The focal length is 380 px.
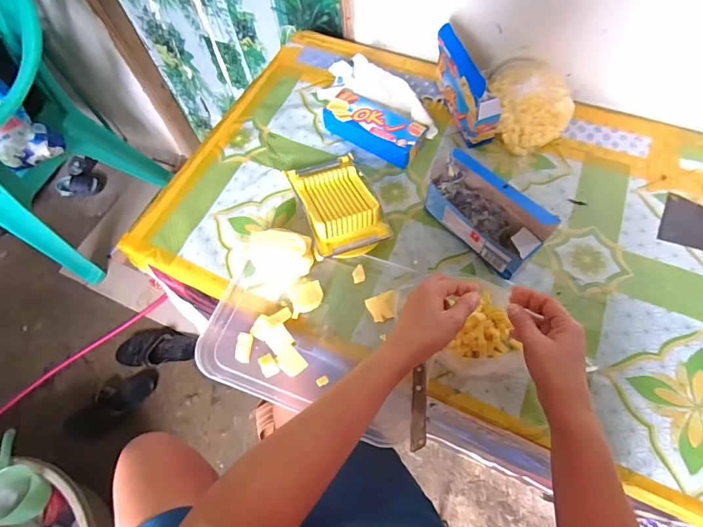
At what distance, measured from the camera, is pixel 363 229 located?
0.581 meters

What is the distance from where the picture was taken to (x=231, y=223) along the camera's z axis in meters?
0.621

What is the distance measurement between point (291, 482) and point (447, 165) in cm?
45.0

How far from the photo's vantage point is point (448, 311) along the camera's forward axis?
0.404 meters

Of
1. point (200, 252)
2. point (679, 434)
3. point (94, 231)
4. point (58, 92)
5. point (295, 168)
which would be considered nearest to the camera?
point (679, 434)

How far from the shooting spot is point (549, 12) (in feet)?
2.059

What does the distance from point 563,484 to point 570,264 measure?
317mm

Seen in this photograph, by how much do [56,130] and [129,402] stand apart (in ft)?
2.983

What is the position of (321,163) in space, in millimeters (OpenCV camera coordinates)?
(-53, -176, 668)

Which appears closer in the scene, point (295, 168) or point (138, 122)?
point (295, 168)

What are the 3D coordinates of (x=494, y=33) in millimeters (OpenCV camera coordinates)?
(260, -419, 689)

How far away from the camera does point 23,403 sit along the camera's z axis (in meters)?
1.227

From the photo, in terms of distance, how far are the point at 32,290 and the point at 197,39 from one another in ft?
3.649

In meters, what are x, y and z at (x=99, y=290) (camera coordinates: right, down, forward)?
(-0.949, 0.100, 1.427)

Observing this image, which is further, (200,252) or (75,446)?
(75,446)

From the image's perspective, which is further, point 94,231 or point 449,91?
point 94,231

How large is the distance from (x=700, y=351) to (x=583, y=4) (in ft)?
1.773

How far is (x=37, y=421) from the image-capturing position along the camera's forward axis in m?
1.230

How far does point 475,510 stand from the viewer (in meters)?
1.066

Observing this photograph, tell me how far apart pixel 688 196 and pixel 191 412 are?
1.375 m

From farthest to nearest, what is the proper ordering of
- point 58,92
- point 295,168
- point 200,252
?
1. point 58,92
2. point 295,168
3. point 200,252

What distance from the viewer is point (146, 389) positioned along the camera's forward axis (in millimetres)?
1260

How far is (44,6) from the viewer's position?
1173 mm
